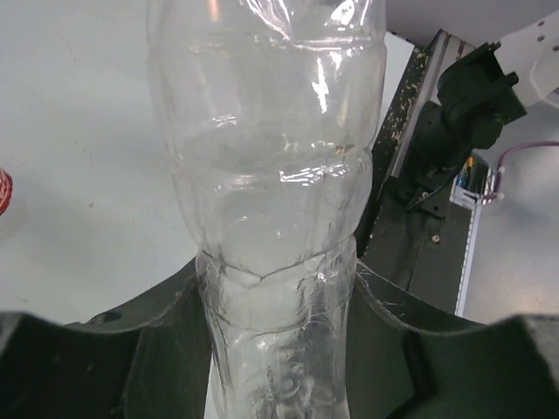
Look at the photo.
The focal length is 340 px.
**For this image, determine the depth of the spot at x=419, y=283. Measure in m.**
0.383 meters

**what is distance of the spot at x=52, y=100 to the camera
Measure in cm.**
40.0 centimeters

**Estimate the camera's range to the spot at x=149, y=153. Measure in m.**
0.396 meters

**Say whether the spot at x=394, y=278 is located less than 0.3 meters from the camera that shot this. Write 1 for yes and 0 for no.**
0

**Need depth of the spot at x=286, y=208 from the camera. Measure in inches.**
4.6 inches

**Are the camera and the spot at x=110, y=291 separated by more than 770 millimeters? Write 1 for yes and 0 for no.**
0

